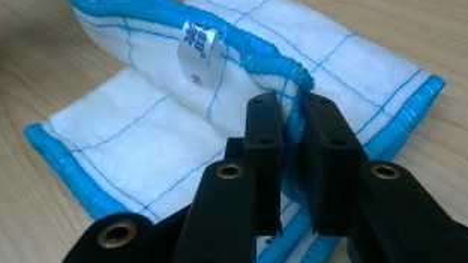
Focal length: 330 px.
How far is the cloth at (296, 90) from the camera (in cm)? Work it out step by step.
Real span ~ 17.5 cm
Edges: (69, 106), (442, 81)
Apparent span = sqrt((442 - 69)**2 + (106 - 81)**2) = 374 px
Depth = focal length * real span / apparent span = 330 * 17.5 / 374 = 15.4 cm
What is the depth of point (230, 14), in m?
0.17
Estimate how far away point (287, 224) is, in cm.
10.9
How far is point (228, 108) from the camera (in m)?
0.11
